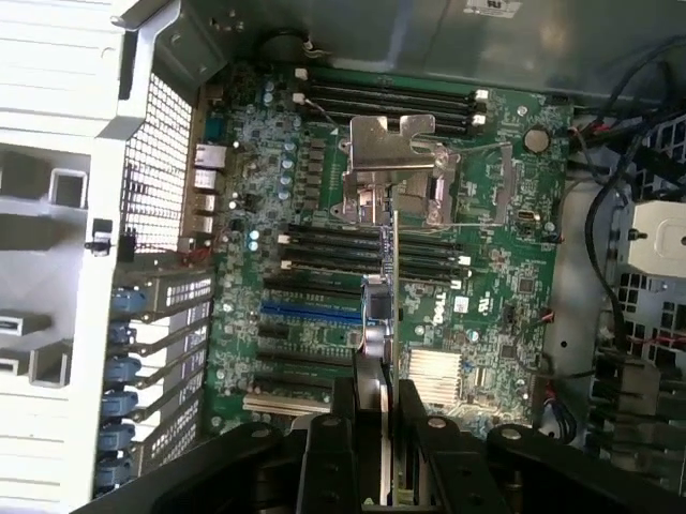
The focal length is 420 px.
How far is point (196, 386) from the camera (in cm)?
34.7
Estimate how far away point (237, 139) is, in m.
0.355
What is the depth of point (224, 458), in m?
0.089
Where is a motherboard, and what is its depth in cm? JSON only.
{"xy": [296, 248], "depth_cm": 35.1}
